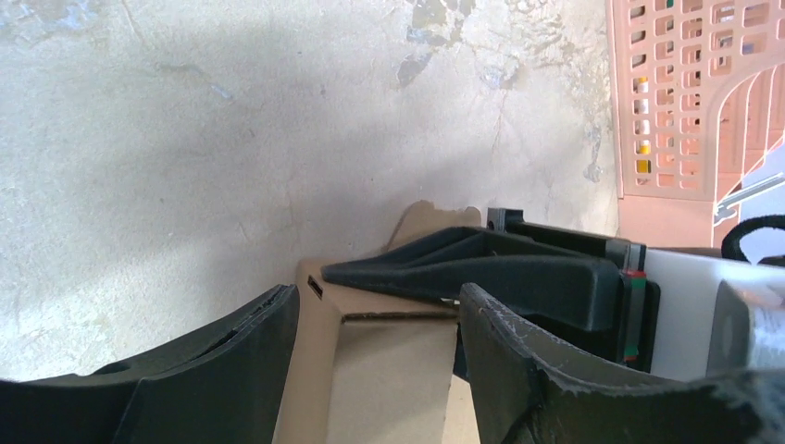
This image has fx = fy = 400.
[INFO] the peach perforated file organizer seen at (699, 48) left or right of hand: right
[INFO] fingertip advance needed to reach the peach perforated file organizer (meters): 0.257
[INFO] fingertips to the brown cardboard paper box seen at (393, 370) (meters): 0.030
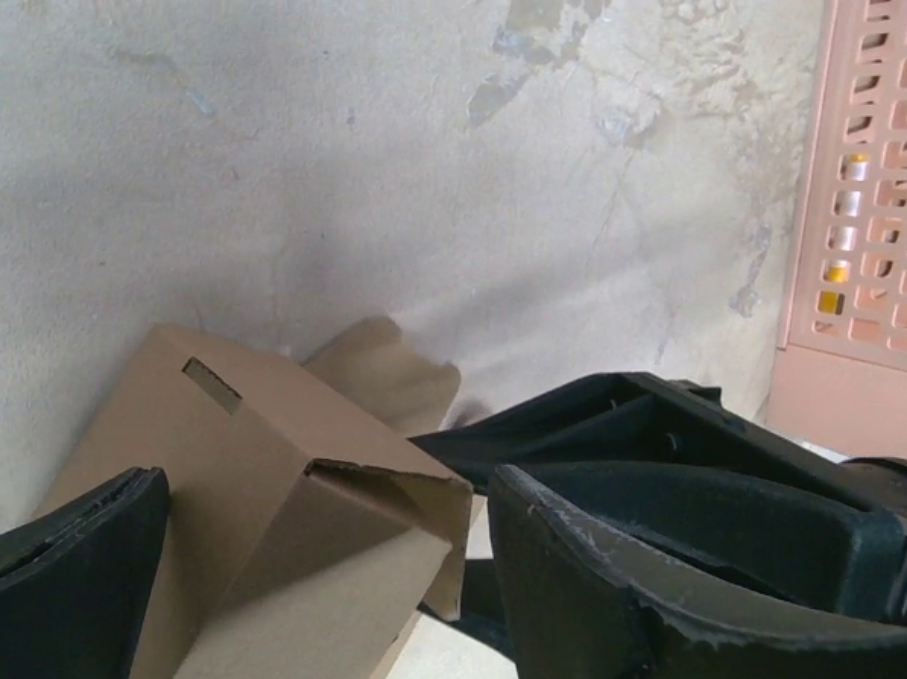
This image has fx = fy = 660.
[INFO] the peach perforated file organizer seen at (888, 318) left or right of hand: right
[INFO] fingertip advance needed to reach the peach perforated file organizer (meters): 0.198
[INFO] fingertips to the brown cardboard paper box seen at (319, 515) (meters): 0.014
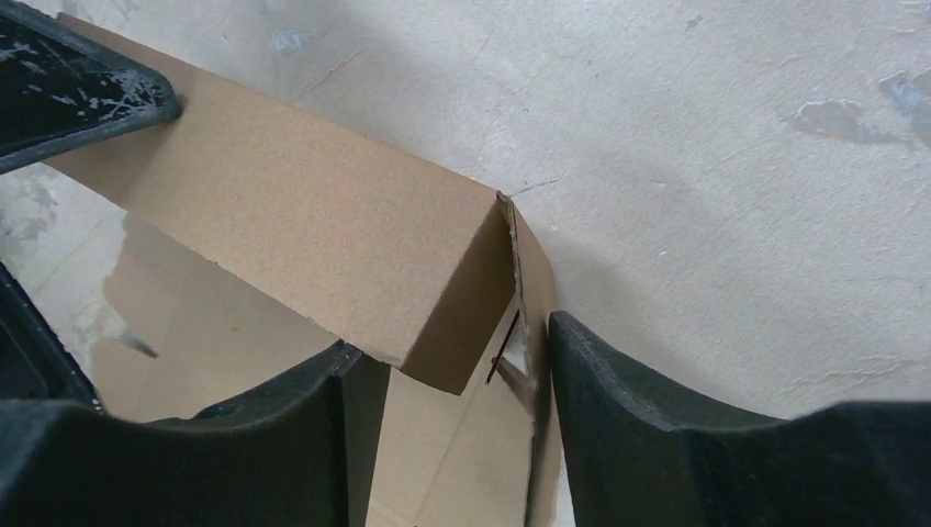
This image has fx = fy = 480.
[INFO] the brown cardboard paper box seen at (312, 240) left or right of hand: left
